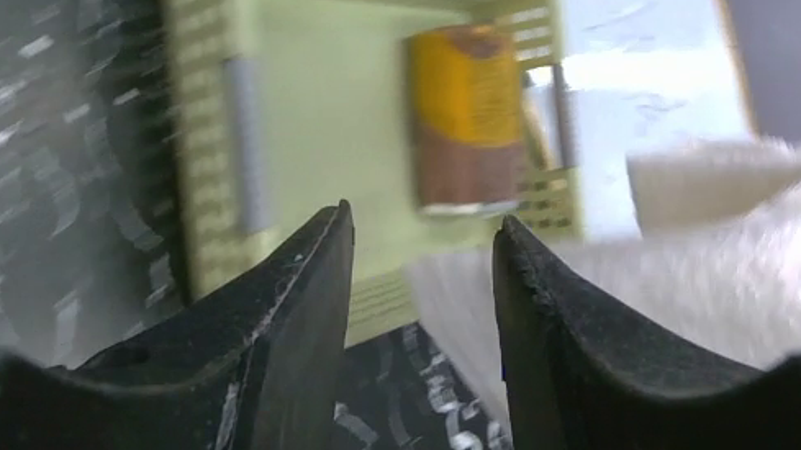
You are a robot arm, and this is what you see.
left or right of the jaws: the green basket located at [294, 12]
Left, no doubt.
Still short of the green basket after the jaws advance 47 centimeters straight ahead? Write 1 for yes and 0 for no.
0
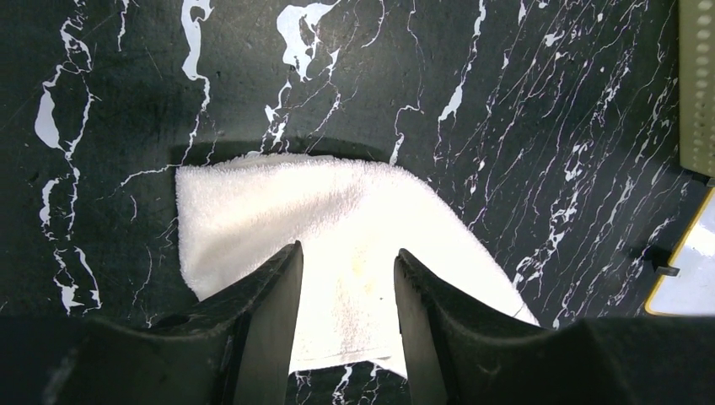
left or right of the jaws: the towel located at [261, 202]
Left, no doubt.
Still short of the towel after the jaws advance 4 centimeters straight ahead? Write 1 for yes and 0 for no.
1
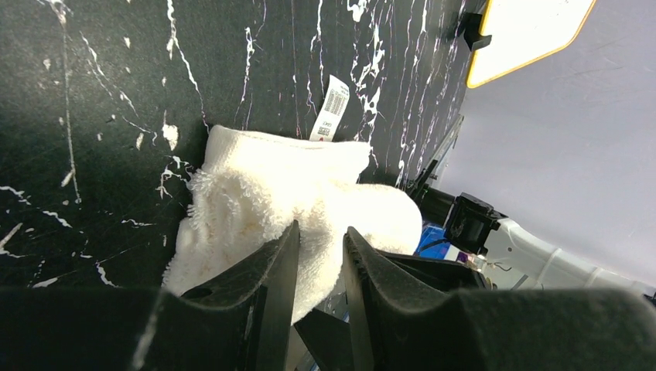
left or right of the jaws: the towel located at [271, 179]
Left, no doubt.
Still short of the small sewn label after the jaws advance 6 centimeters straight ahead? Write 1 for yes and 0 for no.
1
